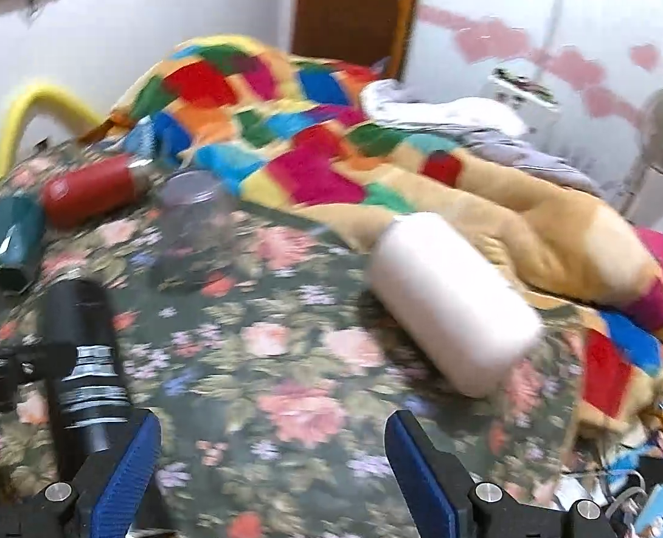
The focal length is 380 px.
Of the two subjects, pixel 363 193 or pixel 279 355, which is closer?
pixel 279 355

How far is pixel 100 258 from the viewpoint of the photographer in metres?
0.32

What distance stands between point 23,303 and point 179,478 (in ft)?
0.76

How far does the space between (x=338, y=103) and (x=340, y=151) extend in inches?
12.64

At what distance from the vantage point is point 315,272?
0.34m

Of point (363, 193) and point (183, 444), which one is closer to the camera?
point (183, 444)

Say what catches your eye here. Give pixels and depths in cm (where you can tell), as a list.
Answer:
- colourful quilt (311, 121)
- white cup (451, 315): 24.6 cm
- flask (86, 358): 18.1 cm

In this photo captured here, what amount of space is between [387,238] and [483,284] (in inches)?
3.11

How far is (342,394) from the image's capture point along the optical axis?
260mm

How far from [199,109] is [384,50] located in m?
2.15

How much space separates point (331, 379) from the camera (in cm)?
26.7

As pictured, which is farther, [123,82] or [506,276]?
[123,82]

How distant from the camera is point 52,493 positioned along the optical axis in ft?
0.17

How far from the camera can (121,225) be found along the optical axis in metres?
0.36

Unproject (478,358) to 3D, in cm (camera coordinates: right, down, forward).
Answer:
(9.9, 5.6, 23.1)

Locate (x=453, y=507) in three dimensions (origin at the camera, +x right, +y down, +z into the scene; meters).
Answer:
(0.030, 0.052, 0.069)

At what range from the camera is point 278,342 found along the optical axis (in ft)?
0.93

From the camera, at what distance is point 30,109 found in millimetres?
956
